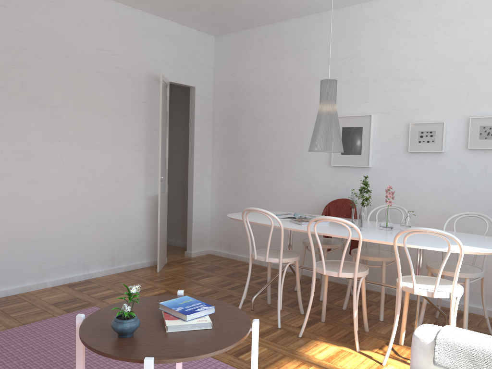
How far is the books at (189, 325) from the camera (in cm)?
160.3
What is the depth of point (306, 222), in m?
3.578
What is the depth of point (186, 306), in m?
1.614
